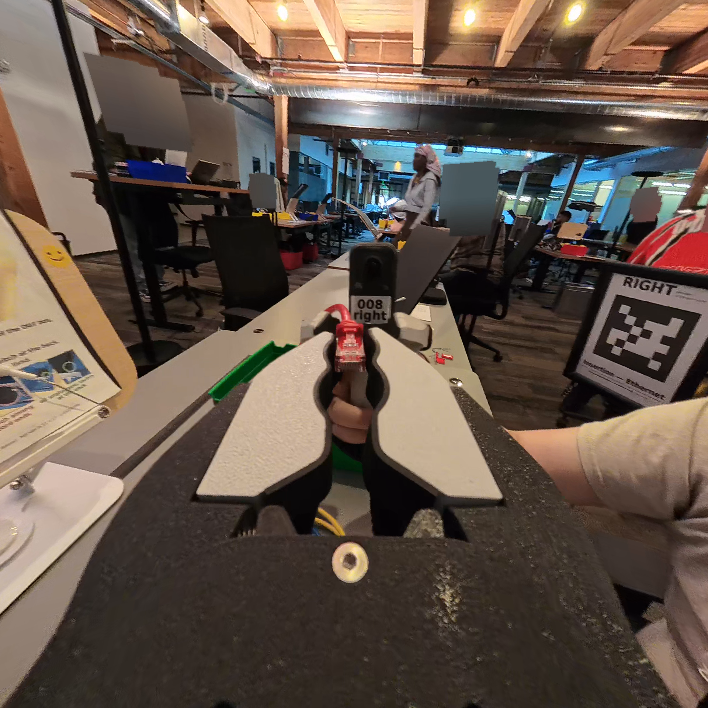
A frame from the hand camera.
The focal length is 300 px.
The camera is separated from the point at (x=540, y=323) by 352.8 centimeters.
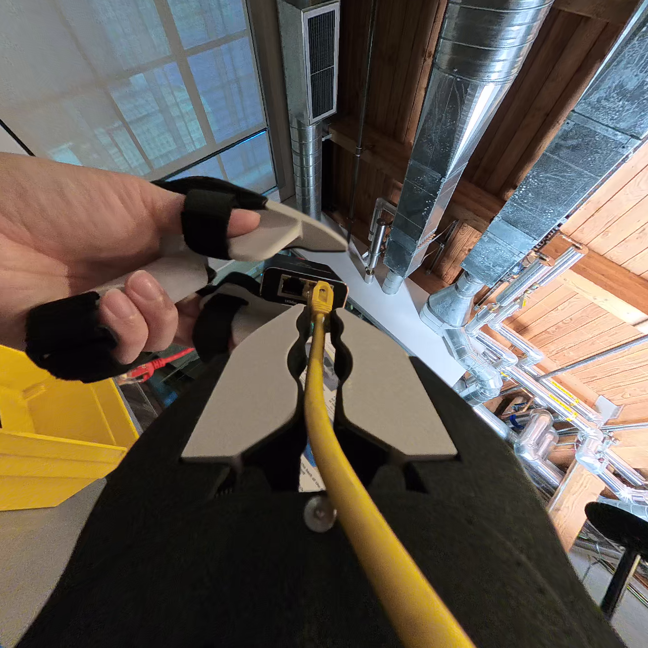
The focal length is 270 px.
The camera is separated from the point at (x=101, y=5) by 177.8 centimeters.
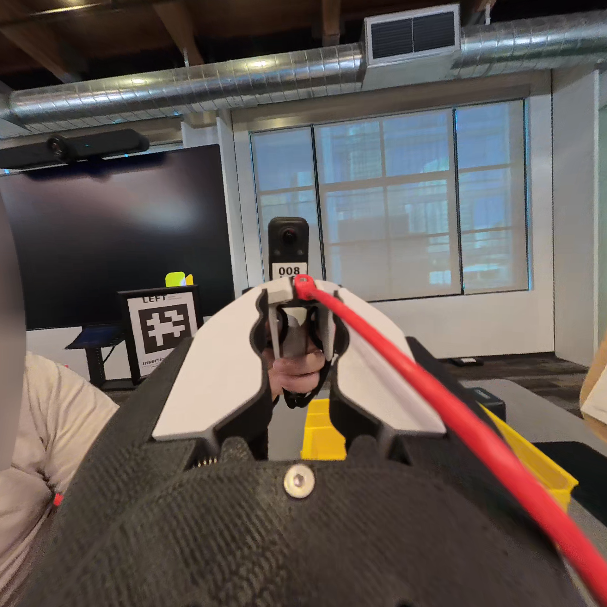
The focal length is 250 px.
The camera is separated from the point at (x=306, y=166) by 290.9 centimeters.
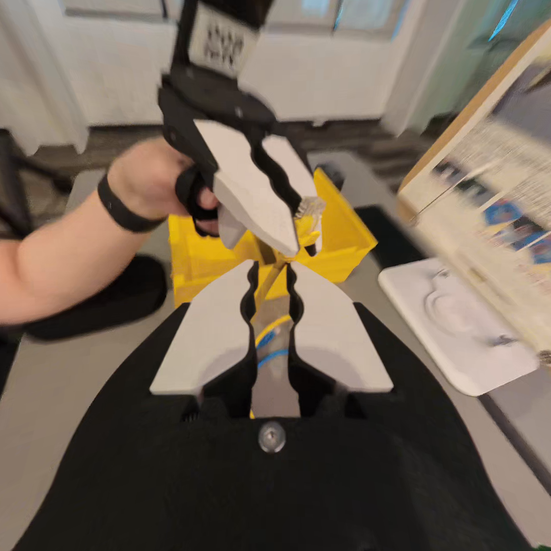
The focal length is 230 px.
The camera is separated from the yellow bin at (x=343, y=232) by 40.4 centimeters.
